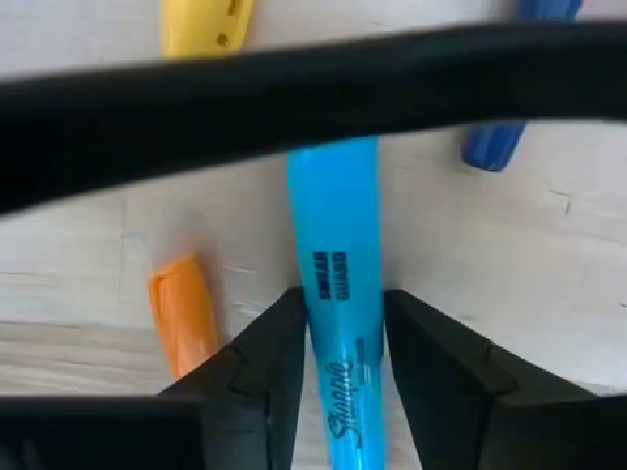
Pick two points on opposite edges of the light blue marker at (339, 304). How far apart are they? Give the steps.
Real span ≈ 1.6 cm
Opposite edges: (308, 305), (382, 303)
Apparent span = √((382 − 308)² + (305 − 303)²) = 74 px
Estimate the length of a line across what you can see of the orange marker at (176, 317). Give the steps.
Real span ≈ 1.2 cm
Opposite edges: (154, 323), (211, 309)
Apparent span = √((211 − 154)² + (323 − 309)²) = 59 px
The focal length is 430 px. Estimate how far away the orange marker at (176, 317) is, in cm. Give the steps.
Distance = focal length × real span / apparent span = 430 × 1.2 / 59 = 8.7 cm
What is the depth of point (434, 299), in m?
0.09
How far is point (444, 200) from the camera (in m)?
0.08
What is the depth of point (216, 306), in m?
0.09
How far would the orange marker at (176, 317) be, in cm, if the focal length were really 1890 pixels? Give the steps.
Distance = focal length × real span / apparent span = 1890 × 1.2 / 59 = 38.4 cm
